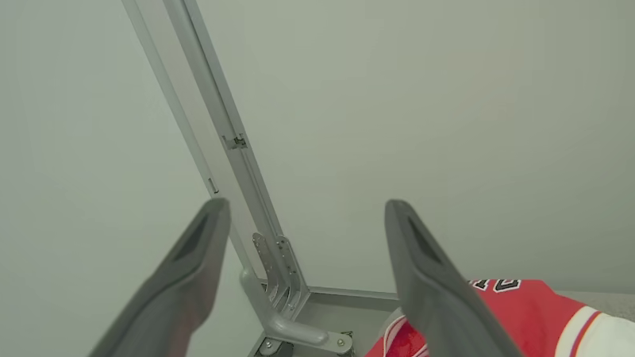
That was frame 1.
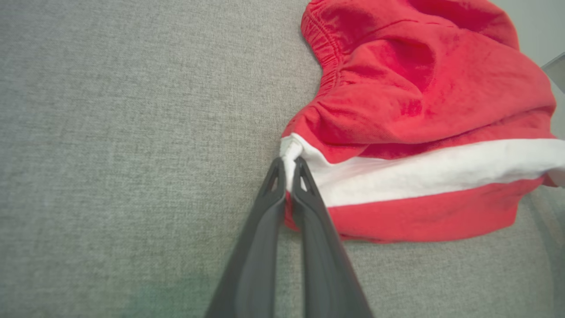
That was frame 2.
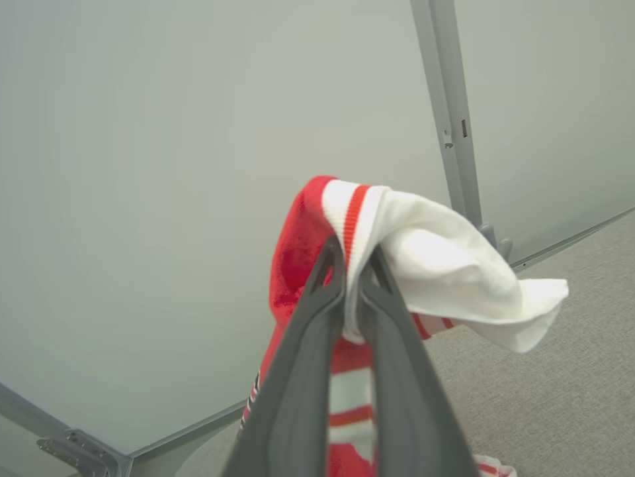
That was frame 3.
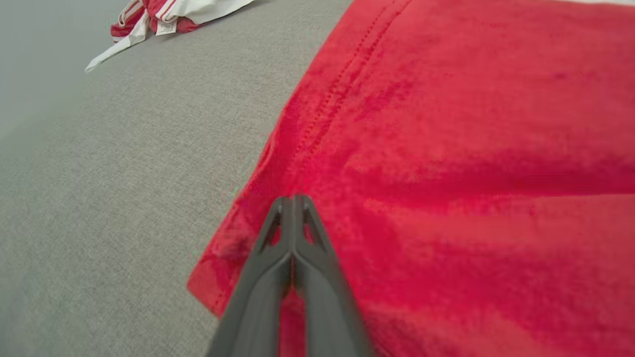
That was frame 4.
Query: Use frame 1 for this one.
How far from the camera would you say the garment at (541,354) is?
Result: 278 millimetres
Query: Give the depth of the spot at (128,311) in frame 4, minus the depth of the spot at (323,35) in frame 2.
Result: -26 millimetres
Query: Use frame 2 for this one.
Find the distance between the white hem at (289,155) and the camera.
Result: 110 millimetres
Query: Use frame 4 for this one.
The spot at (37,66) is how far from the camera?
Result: 602 millimetres
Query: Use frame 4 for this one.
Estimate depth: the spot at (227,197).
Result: 168 millimetres
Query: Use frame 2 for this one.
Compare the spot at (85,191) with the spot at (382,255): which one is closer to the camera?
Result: the spot at (85,191)
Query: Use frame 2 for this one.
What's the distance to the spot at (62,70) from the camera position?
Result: 106 millimetres
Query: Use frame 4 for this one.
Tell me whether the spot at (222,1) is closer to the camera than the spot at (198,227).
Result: no
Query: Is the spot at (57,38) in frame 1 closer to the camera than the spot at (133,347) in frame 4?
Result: no
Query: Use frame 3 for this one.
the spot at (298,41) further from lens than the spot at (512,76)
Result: no
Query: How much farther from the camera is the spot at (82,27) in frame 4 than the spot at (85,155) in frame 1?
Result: 173 millimetres
